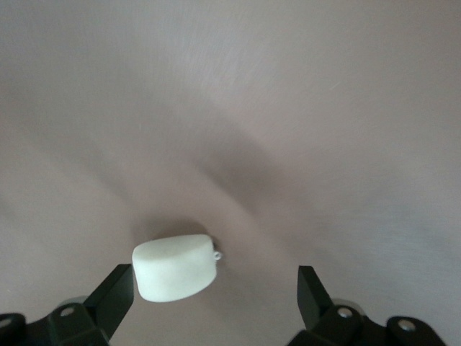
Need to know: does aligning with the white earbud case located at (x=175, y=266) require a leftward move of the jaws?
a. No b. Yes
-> b
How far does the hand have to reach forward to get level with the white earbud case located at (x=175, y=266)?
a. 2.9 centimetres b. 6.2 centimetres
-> a
